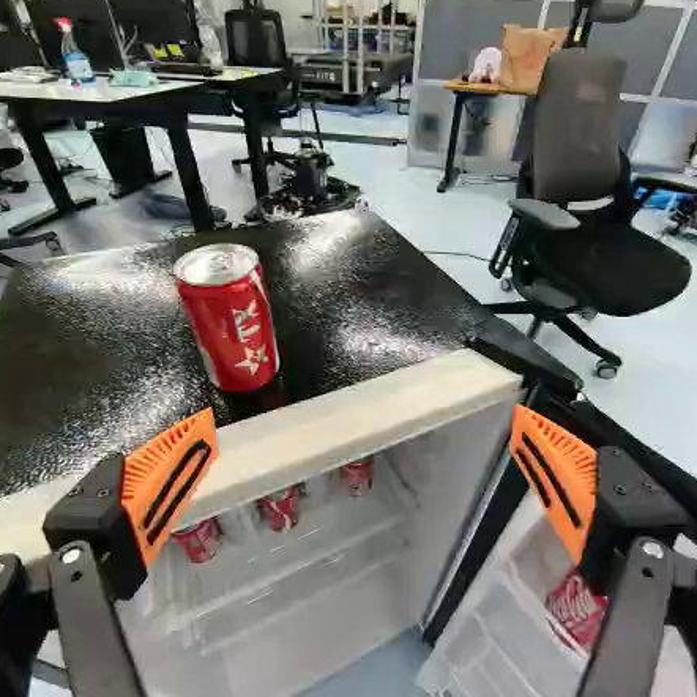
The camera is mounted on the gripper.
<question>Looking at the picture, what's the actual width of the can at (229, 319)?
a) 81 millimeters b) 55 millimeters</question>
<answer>b) 55 millimeters</answer>
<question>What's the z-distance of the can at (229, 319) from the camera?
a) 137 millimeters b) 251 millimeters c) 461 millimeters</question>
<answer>b) 251 millimeters</answer>
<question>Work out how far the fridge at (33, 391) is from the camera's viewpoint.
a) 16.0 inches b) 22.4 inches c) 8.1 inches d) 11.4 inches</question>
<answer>d) 11.4 inches</answer>
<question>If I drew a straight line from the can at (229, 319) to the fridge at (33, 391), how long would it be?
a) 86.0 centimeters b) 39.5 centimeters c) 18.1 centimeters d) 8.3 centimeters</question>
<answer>c) 18.1 centimeters</answer>
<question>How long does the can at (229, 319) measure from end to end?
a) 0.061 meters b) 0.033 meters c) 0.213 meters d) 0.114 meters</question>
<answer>d) 0.114 meters</answer>
